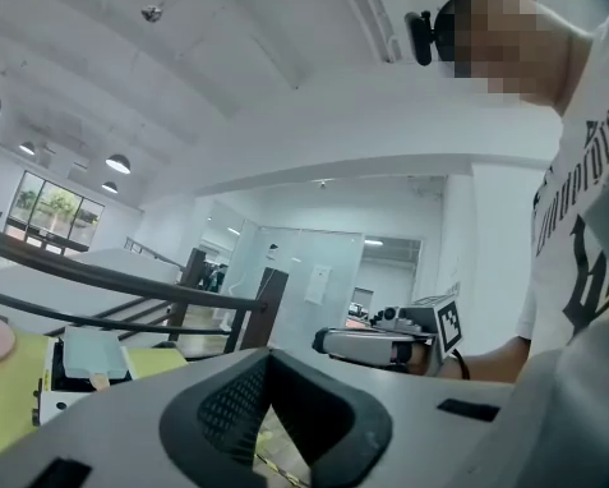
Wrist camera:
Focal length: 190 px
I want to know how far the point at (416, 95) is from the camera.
1.33 m

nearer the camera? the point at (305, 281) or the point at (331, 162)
The point at (331, 162)

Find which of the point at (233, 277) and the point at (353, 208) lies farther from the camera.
The point at (233, 277)

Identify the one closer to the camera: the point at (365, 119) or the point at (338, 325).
The point at (365, 119)

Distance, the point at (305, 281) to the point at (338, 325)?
1.04 m

